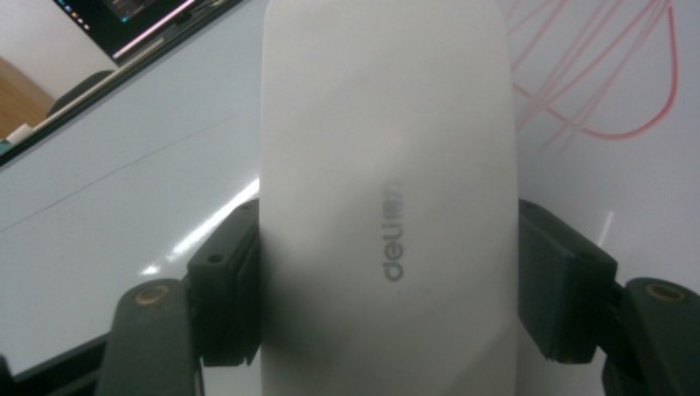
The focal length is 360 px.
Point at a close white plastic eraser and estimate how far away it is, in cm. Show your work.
Position in the image: (390, 185)
Endpoints: (261, 198), (515, 198)
Size in pixels = 515 - 261 = 254 px
Physical size ≈ 6.1 cm
Depth = focal length * physical size / size in pixels = 360 * 6.1 / 254 = 8.6 cm
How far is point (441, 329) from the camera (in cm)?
8.3
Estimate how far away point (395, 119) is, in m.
0.086
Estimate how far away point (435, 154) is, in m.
0.085
